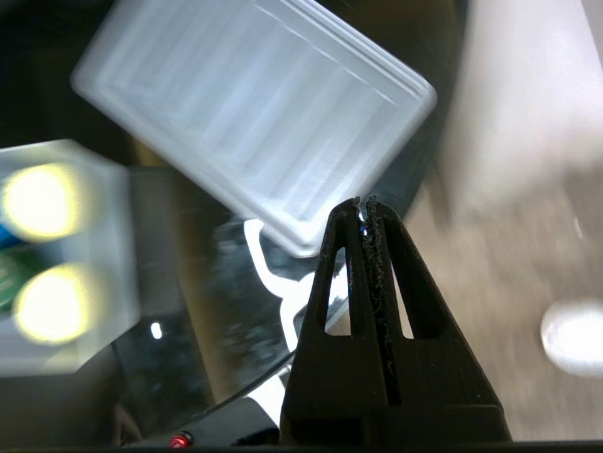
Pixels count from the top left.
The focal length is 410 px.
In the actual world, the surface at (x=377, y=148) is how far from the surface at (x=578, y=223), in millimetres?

About 548 mm.

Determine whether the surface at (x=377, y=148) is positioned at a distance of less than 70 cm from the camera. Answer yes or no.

Yes.

